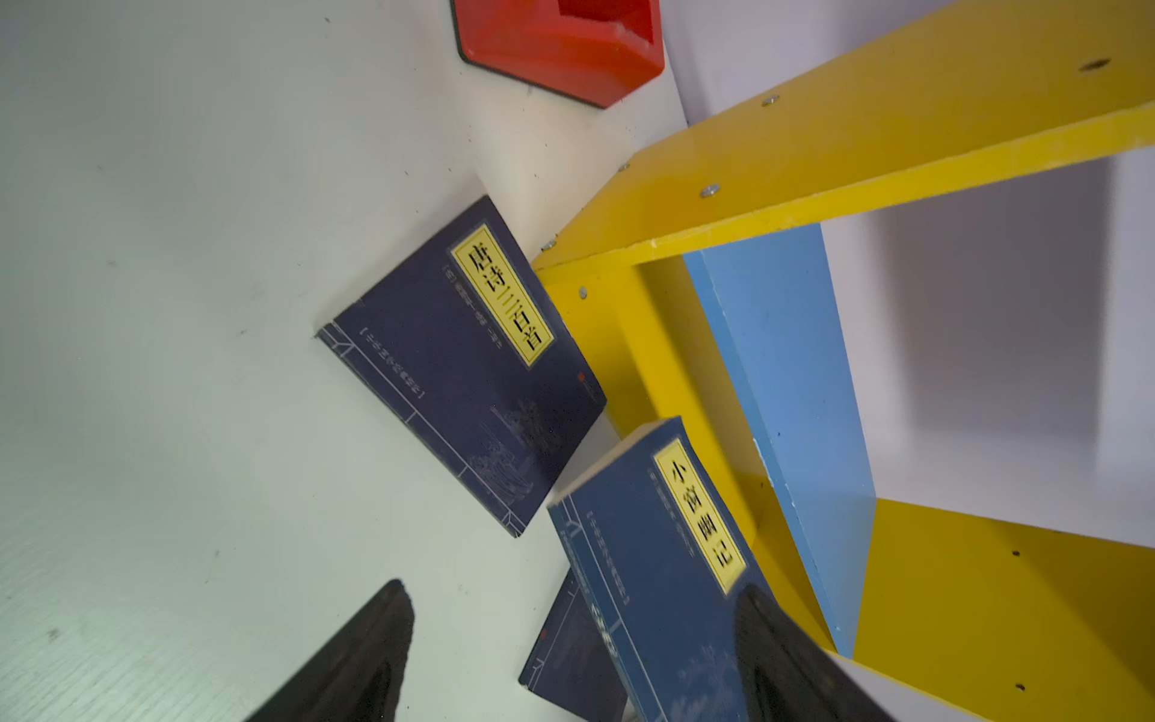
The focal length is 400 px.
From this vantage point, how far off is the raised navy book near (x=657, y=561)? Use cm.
21.6
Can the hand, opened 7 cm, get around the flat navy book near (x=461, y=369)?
nope
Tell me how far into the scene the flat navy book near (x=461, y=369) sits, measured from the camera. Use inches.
10.7
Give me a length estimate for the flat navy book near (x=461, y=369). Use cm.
19.2
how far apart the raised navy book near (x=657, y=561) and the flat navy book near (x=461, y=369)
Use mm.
163
